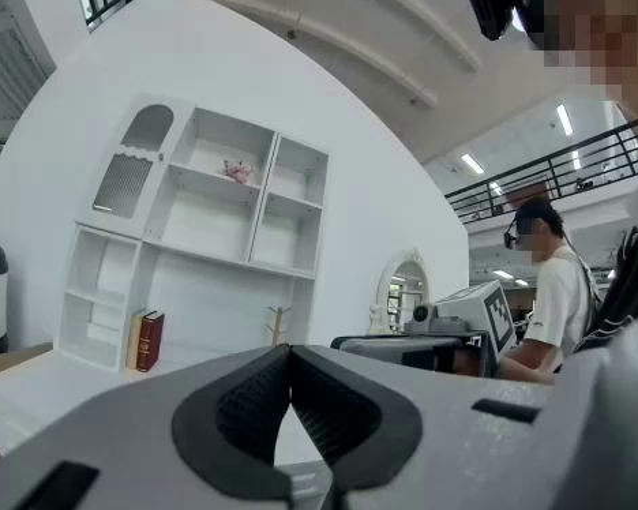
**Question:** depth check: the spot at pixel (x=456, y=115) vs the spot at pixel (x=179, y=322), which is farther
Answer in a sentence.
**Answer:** The spot at pixel (x=456, y=115), it's more distant.

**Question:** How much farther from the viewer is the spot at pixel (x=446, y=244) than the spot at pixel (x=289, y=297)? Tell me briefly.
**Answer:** Looks like 29.7 inches.

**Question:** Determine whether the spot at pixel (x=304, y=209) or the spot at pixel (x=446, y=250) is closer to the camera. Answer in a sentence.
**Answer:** The spot at pixel (x=304, y=209) is closer.

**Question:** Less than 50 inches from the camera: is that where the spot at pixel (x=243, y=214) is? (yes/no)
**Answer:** Yes

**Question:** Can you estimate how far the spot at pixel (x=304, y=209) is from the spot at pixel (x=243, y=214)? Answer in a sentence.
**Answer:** I'd say 12.5 inches.

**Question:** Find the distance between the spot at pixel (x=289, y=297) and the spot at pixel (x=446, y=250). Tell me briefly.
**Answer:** Somewhere around 60.3 inches.

